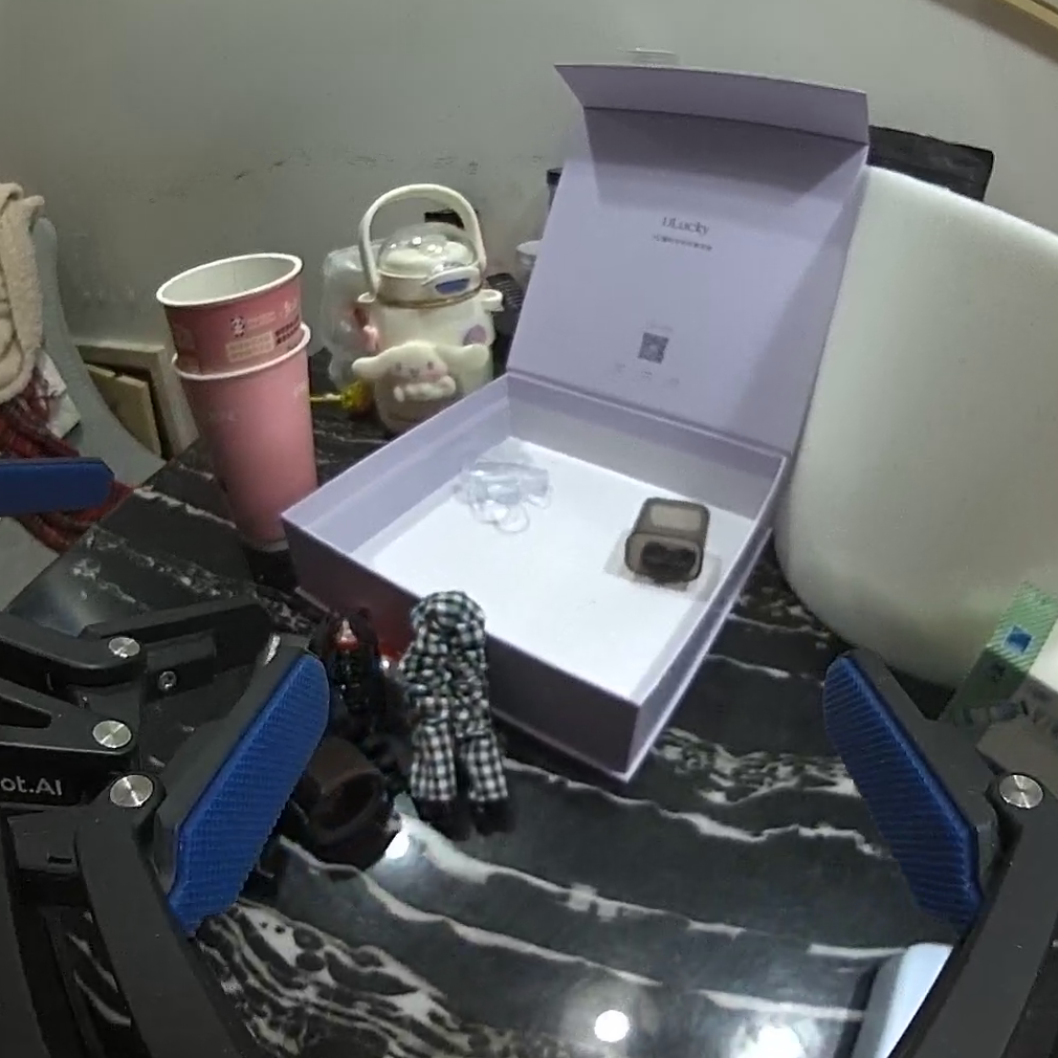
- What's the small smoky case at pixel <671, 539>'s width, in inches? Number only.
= 1.7
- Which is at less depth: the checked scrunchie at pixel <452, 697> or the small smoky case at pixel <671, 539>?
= checked scrunchie
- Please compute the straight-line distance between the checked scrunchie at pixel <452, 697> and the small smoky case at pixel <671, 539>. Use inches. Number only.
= 6.3
